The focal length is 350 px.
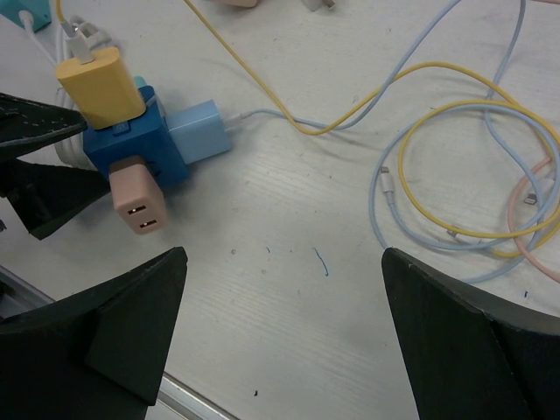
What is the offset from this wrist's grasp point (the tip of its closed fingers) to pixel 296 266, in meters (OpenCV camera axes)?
(0.009, 0.022, 0.119)

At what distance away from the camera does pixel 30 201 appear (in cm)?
27.8

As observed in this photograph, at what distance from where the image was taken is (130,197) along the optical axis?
0.231 metres

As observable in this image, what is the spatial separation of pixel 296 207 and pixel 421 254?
0.328 ft

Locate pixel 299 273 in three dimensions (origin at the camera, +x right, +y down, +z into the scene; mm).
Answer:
(10, 45, 266)

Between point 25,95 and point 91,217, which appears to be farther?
point 25,95

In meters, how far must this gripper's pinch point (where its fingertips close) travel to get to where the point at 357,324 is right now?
0.125

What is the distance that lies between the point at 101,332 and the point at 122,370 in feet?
0.057

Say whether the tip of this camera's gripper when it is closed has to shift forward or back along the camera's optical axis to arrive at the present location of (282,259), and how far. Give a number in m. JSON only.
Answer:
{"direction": "forward", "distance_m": 0.123}

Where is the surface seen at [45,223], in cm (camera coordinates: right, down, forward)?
(-19.7, 0.7, 27.7)

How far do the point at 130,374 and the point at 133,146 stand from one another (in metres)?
0.192

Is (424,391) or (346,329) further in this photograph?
(346,329)

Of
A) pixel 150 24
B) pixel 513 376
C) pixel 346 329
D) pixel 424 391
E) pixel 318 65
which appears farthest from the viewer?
pixel 150 24

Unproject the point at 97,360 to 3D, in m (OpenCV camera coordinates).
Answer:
(-0.045, 0.035, 0.081)

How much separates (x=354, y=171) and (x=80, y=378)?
0.228 metres

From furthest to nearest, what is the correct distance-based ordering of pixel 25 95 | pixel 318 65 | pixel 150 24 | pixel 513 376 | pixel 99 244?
pixel 25 95 > pixel 150 24 > pixel 99 244 > pixel 318 65 > pixel 513 376

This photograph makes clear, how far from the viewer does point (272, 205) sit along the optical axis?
0.284m

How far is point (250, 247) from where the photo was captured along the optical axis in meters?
0.283

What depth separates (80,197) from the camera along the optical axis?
289mm

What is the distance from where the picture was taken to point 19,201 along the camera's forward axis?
0.276 meters

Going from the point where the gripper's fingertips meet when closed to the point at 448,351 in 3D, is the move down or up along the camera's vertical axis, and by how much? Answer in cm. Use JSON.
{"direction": "down", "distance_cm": 1.7}

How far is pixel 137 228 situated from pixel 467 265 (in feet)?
0.765

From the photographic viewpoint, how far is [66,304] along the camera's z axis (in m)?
0.087

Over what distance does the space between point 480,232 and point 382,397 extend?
0.428 ft

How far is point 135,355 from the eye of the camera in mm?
101

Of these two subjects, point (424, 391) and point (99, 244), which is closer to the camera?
point (424, 391)

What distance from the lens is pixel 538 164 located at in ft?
0.751
